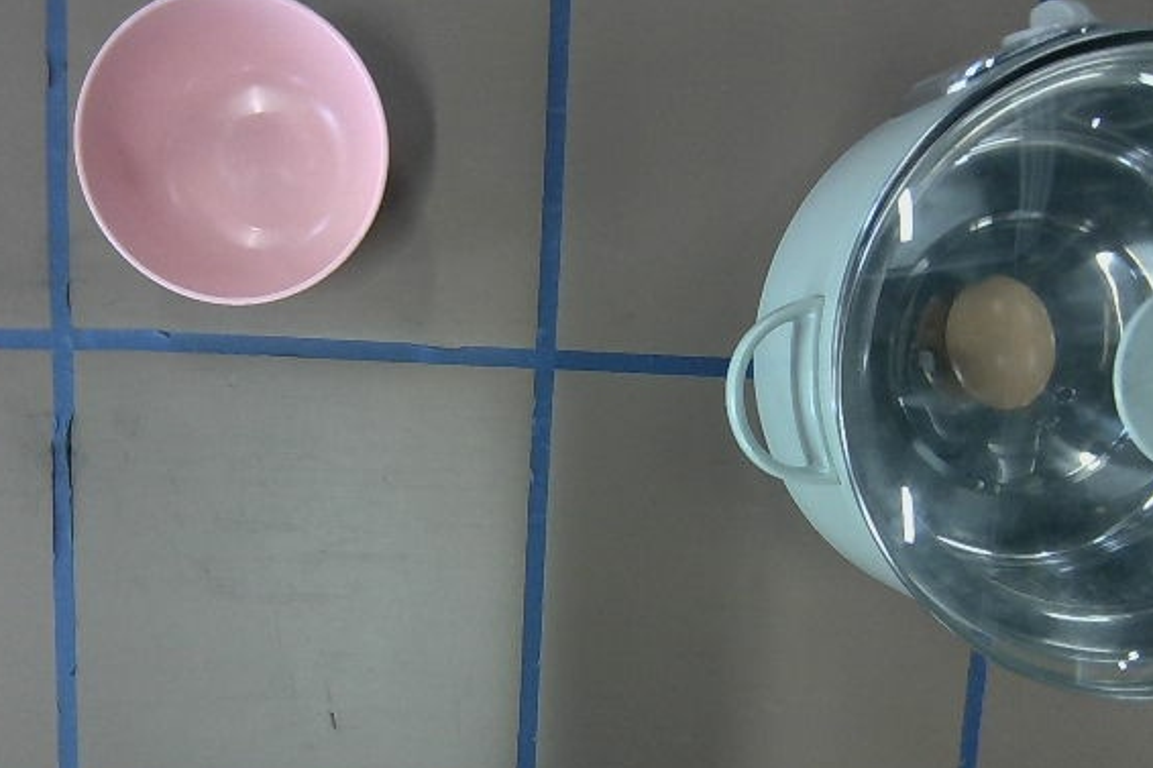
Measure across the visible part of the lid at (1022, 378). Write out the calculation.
Actual size ≈ 22.7 cm
Opposite edges: (1022, 66), (1022, 669)
Size in pixels = 669 - 66 = 603 px
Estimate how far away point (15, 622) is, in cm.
48.3
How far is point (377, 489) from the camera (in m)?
0.482
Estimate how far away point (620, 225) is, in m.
0.470
